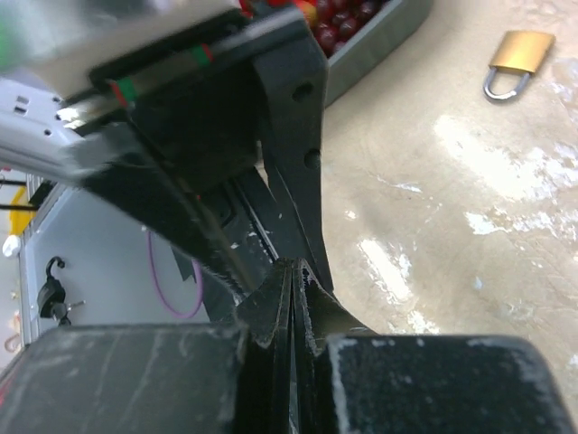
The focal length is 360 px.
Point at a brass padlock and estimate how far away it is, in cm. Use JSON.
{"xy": [522, 50], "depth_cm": 28.3}
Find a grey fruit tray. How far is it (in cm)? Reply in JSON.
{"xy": [400, 17], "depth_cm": 32.0}
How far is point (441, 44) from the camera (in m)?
0.34
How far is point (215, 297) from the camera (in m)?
0.43
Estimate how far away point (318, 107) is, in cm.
12.0
